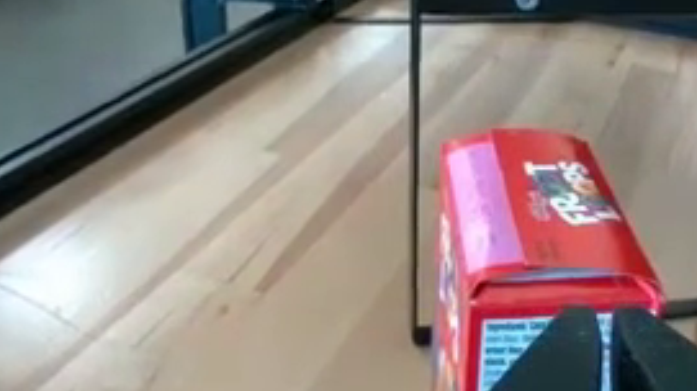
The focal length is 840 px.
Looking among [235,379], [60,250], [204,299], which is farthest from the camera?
[60,250]

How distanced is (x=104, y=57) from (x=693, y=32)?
250.6 cm

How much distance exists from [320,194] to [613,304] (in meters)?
0.286

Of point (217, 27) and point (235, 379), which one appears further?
point (217, 27)

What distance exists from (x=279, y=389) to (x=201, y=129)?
0.230 m

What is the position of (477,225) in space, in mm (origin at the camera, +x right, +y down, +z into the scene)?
(29, 7, 186)

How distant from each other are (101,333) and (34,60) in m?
2.744

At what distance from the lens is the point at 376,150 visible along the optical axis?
19.16 inches

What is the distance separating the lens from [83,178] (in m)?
0.465

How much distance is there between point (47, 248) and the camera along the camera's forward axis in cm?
40.7

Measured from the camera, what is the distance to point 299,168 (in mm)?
469

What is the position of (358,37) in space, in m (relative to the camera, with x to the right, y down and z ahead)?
(0.011, -0.121, 0.653)

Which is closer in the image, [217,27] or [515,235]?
[515,235]

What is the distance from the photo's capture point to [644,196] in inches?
17.16

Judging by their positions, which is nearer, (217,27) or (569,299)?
(569,299)

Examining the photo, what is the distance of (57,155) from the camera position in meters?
0.463

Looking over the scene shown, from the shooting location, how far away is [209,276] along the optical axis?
0.384m

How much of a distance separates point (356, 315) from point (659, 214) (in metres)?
0.176

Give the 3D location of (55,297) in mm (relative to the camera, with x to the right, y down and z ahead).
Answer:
(-116, 42, 375)

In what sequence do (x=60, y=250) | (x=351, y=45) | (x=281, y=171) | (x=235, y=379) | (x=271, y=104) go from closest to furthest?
(x=235, y=379) < (x=60, y=250) < (x=281, y=171) < (x=271, y=104) < (x=351, y=45)

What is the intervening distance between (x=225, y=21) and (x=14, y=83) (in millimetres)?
2258

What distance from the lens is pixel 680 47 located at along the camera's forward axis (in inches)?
25.22

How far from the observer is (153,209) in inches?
17.09
